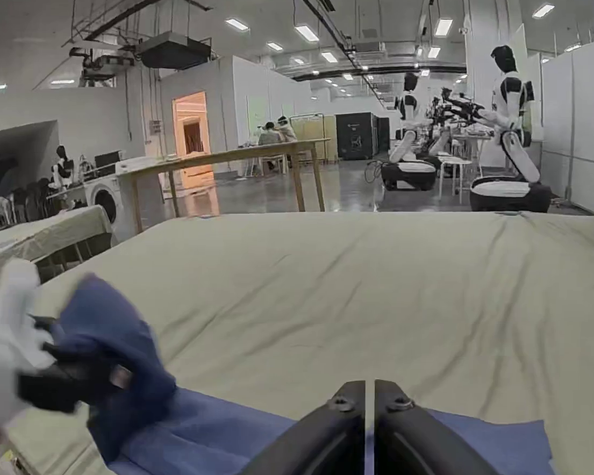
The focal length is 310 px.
viewer distance to the spot at (317, 100): 7.79 m.
sensor-to-spot at (188, 139) distance: 7.69 m.
the spot at (480, 281) or the spot at (539, 116) farther away: The spot at (539, 116).
camera-to-spot at (185, 48) distance: 5.88 m.
the spot at (492, 427) depth: 0.22 m.
the spot at (143, 36) distance from viewpoint: 5.99 m.
range the spot at (185, 48) to the spot at (539, 116): 6.94 m.
